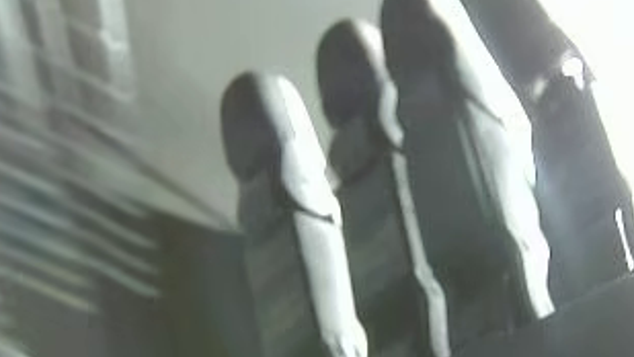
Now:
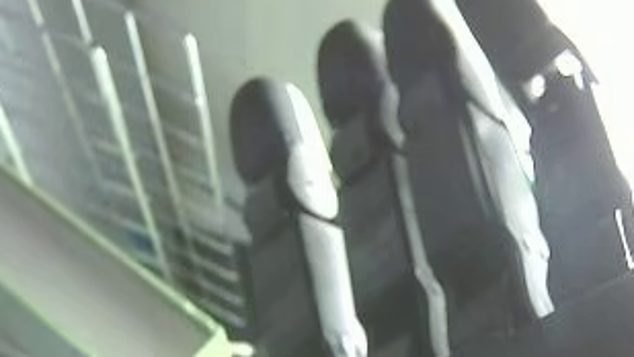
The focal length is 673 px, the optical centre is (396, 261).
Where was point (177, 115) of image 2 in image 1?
[89, 59]
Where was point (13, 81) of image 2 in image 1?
out of view
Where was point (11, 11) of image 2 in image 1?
out of view
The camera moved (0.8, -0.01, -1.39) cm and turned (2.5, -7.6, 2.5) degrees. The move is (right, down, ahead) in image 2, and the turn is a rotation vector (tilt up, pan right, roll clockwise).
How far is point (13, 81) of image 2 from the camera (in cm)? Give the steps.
Match in image 1: out of view, so can't triangulate
Depth by eye ≈ 40.5 cm
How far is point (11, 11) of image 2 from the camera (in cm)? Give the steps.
Match in image 1: out of view, so can't triangulate
Depth by eye ≈ 38.4 cm
